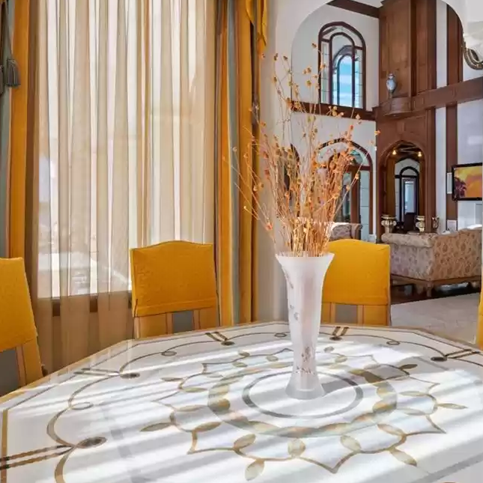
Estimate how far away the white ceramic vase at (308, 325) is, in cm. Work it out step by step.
Edge pixels: (304, 255), (307, 398)
Actual size ≈ 37.0 cm
Apparent size = √((307 - 304)² + (398 - 255)²) = 143 px
Focal length ≈ 510 px
Distance from the camera = focal length · actual size / apparent size = 510 · 37.0 / 143 = 132.0 cm
